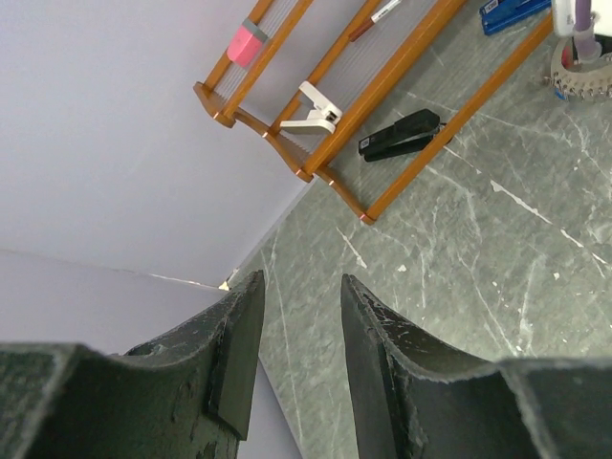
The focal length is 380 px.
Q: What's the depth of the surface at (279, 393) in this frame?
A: I'd estimate 67.0 centimeters.
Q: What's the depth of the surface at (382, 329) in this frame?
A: I'd estimate 9.3 centimeters.
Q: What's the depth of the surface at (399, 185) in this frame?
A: I'd estimate 59.9 centimeters.
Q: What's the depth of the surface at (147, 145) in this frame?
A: I'd estimate 57.7 centimeters.
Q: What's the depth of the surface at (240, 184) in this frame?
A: I'd estimate 71.1 centimeters.
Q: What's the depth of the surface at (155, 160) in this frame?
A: I'd estimate 60.0 centimeters.
